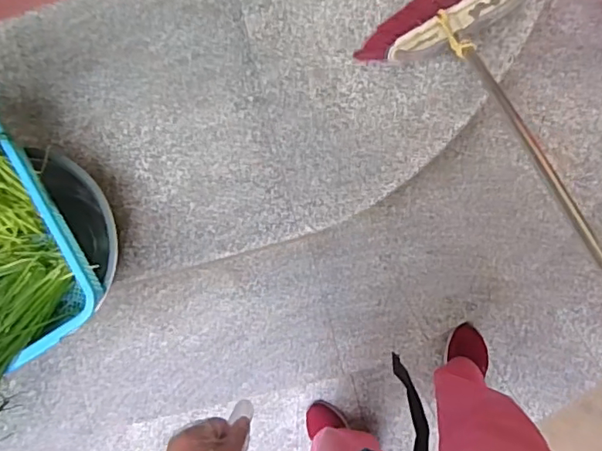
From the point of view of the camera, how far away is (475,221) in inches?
45.69

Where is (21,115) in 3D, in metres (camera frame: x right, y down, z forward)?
(-0.590, -0.227, 1.197)

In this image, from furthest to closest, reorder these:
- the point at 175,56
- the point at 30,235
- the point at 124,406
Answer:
the point at 124,406, the point at 175,56, the point at 30,235

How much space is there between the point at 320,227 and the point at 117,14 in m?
0.603

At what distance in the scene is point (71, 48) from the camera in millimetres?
1183

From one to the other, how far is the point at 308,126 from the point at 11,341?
66.4 centimetres

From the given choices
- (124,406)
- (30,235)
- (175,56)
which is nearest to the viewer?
(30,235)

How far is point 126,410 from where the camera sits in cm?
126.7

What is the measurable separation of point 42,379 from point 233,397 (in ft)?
1.599

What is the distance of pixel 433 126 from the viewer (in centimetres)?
104.7

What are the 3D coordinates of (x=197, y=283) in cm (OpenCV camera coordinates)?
(-23.8, 13.6, 124.4)

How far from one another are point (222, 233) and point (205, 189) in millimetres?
97

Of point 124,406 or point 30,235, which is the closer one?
point 30,235

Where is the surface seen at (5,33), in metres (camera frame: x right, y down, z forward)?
(-0.622, -0.399, 1.217)

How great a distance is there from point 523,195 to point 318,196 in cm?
44.4

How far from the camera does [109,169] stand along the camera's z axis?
1.149 meters

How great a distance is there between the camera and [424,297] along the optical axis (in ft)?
3.802

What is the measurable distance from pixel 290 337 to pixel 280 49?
0.605m

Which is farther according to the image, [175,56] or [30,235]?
[175,56]

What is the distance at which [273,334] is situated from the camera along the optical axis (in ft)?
3.976

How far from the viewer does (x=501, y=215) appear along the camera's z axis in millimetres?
1149

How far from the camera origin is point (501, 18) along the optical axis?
39.47 inches
